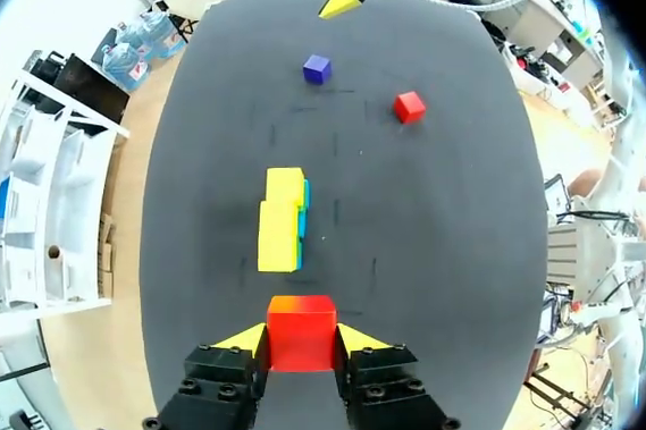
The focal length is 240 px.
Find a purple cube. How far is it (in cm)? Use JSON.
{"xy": [316, 67], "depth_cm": 27.3}
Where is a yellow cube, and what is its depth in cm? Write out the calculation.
Pixel: (285, 180)
Edge pixels: (266, 187), (303, 187)
Size in the image = 303 − 266 = 37 px
Real size ≈ 3.3 cm
Distance = focal length × real size ÷ size in the image = 240 × 3.3 ÷ 37 = 21.4 cm
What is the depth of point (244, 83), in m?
0.32
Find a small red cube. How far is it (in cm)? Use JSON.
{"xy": [409, 107], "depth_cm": 25.3}
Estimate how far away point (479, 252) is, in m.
0.26
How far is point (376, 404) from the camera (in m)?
0.05
